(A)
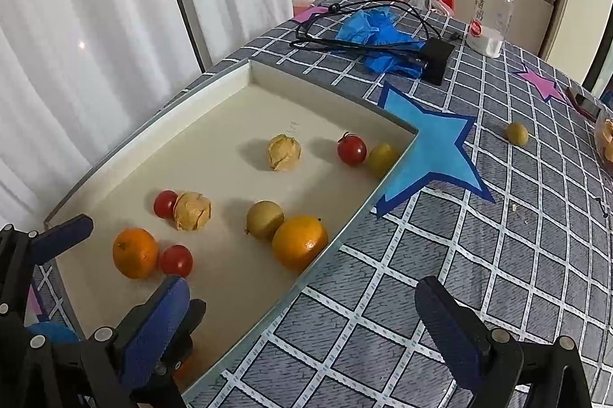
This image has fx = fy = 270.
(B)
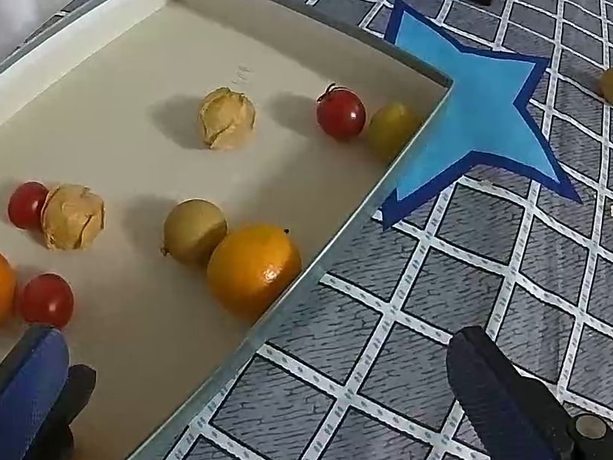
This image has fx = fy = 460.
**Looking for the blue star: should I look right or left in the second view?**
right

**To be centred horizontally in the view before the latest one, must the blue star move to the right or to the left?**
left

